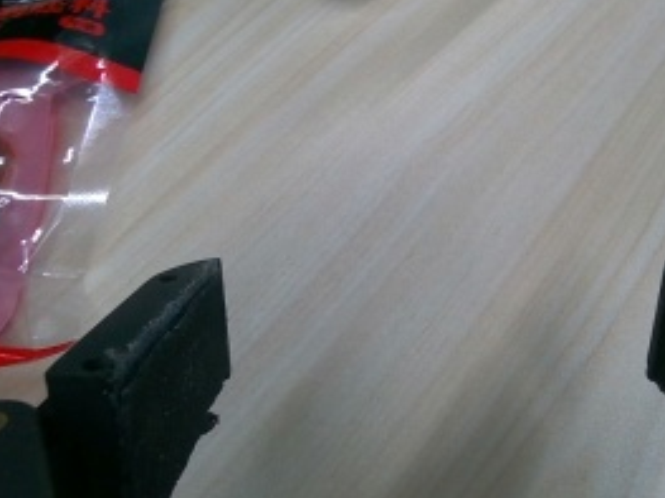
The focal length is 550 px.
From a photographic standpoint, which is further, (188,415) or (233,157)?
(233,157)

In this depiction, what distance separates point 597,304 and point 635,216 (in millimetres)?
30

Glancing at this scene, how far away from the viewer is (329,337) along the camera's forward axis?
0.134m

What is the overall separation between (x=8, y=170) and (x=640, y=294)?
0.531ft

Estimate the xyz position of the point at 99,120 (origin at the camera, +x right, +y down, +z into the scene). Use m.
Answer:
(-0.066, -0.037, 0.166)

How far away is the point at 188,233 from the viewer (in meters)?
0.149

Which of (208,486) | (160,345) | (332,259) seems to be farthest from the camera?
(332,259)

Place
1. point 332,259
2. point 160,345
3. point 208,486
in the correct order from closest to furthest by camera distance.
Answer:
point 160,345
point 208,486
point 332,259

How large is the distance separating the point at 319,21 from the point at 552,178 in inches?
3.56

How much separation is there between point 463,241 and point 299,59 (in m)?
0.079

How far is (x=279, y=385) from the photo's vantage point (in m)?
0.130

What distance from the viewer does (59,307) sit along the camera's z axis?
14.2 centimetres

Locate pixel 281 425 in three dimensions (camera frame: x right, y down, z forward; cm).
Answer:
(-1.1, 4.0, 12.6)

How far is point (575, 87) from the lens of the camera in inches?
6.47

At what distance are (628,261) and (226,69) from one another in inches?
5.11

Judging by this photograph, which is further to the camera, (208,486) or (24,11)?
(24,11)

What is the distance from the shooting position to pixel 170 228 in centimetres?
15.0

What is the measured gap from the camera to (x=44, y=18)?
0.543 feet

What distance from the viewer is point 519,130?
15.8cm

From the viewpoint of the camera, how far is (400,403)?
4.98 inches

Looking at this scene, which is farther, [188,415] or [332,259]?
[332,259]

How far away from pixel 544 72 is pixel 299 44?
7.8 centimetres

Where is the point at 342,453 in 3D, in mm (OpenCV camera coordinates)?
(3, 46, 122)
